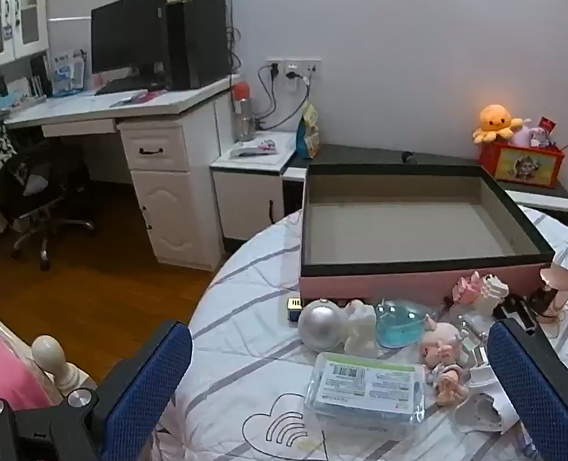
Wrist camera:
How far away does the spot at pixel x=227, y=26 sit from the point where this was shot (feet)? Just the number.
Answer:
4.6
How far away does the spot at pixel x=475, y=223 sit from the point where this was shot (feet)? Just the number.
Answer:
1.5
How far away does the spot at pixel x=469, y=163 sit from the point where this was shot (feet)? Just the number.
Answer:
4.5
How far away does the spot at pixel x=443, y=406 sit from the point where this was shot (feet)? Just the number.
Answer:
0.8
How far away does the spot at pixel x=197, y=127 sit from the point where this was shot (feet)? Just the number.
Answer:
4.1
